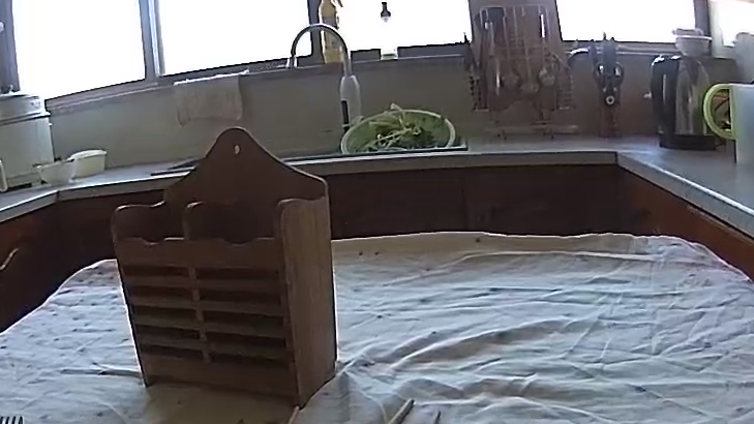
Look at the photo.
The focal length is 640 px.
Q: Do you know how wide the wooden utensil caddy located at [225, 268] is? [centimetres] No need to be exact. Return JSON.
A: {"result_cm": 16}
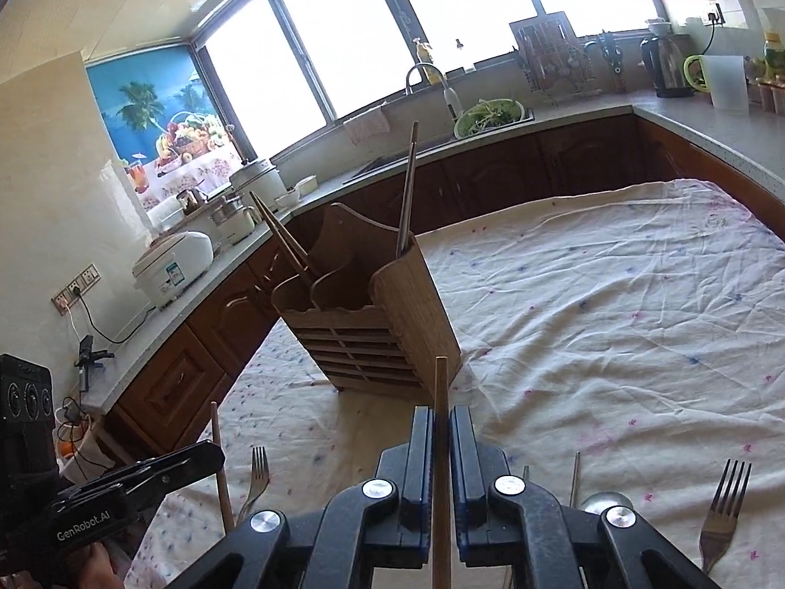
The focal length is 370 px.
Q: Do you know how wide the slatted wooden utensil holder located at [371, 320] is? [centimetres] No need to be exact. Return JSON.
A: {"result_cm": 16}
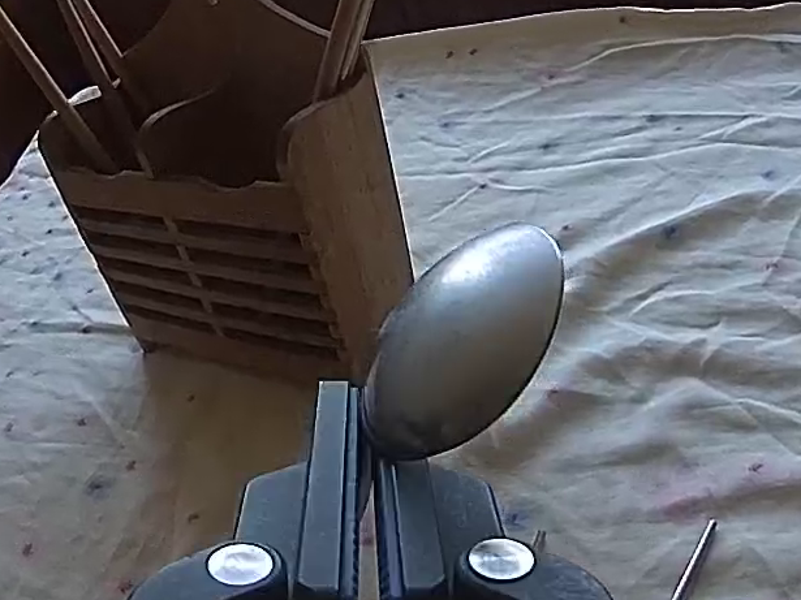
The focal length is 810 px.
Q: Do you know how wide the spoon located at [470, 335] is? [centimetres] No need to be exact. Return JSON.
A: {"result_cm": 2}
